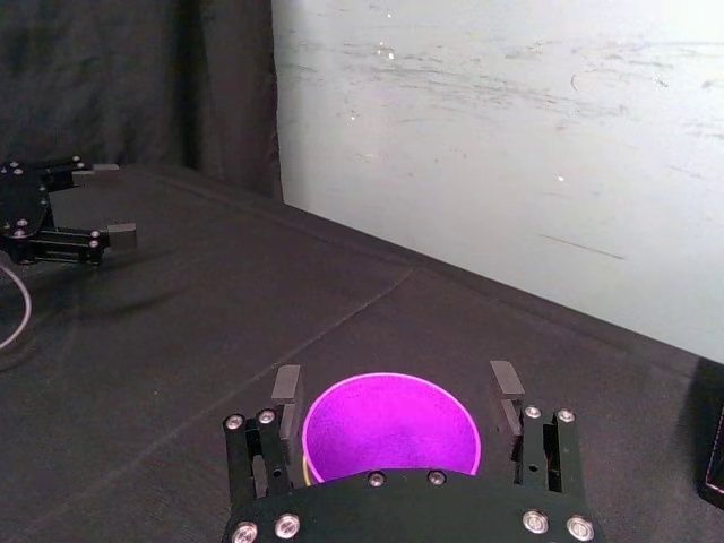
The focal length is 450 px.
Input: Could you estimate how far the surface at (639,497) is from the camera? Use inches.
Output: 9.6 inches
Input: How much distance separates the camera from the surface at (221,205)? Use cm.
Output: 61.7 centimetres
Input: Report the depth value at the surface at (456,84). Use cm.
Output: 68.1 centimetres
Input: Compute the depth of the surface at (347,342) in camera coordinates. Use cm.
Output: 35.7 centimetres
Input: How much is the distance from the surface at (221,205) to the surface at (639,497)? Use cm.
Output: 56.0 centimetres
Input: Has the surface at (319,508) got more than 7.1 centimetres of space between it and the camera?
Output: yes
